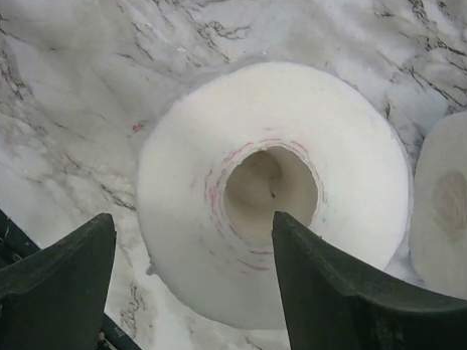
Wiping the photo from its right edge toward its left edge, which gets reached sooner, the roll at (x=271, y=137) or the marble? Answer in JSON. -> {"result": "the roll"}
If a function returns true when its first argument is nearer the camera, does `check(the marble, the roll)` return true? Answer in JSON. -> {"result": "no"}
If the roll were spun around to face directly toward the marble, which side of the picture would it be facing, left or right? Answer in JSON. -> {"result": "left"}
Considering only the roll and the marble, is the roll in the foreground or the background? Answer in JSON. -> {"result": "the foreground"}
